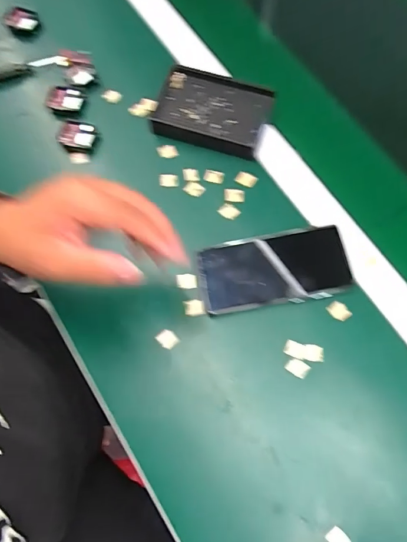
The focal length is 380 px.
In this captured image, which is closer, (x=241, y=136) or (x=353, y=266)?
(x=353, y=266)

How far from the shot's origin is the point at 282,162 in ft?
1.571

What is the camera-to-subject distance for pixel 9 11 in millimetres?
582

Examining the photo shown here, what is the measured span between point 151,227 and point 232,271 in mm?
144

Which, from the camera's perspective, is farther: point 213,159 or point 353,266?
point 213,159

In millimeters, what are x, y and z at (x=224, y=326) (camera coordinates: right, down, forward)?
(23, 61, 404)

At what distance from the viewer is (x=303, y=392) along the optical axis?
0.373 m

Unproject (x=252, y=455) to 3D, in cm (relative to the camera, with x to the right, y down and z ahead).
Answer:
(4.9, 18.1, 35.4)

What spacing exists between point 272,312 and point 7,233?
0.255 metres

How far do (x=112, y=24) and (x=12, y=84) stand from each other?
181 millimetres

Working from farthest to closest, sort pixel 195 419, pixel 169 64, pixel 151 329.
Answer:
pixel 169 64, pixel 151 329, pixel 195 419

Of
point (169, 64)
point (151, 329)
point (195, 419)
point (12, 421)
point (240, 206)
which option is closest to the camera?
point (12, 421)

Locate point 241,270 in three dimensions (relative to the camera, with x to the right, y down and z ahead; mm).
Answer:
(43, 2, 416)

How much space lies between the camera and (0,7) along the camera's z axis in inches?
23.47

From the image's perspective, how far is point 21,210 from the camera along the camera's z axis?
29.3cm

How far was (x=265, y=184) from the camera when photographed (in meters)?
0.472

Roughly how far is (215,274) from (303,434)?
7.36 inches

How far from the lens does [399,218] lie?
48.8cm

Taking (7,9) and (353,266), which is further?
(7,9)

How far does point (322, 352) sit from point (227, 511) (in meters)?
0.182

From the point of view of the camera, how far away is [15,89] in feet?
1.785

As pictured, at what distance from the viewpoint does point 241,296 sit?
0.408 m

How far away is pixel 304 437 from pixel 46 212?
0.302 m
